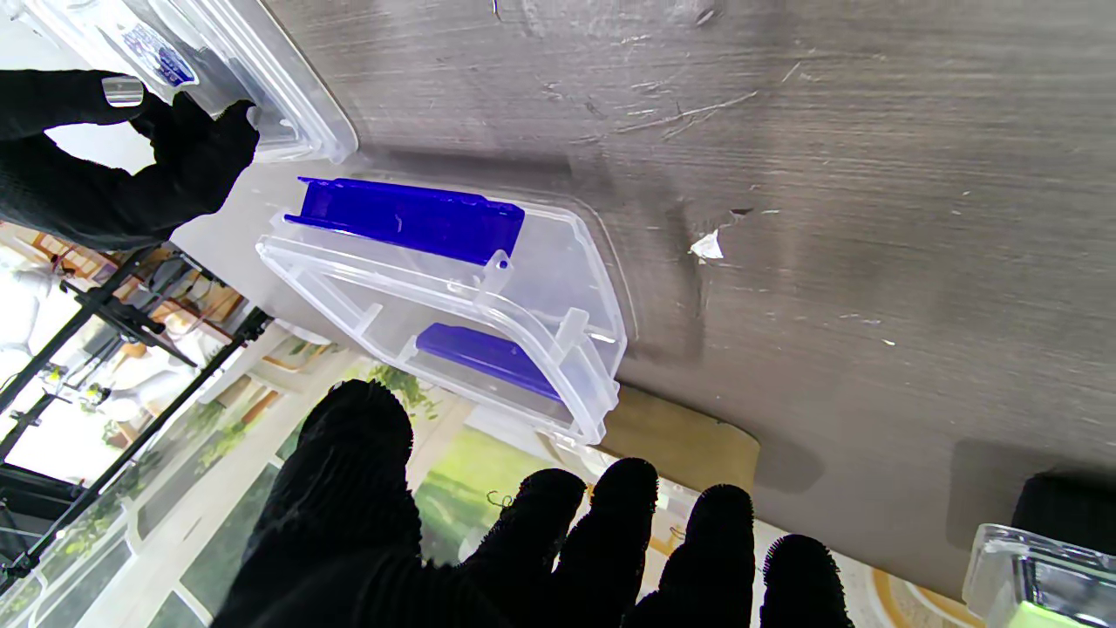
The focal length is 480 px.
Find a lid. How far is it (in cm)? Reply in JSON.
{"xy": [455, 276], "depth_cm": 19.5}
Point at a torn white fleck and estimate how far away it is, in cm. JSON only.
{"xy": [707, 247], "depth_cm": 19.1}
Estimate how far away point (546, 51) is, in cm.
15.2
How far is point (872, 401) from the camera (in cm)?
22.1
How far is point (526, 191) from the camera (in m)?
0.22
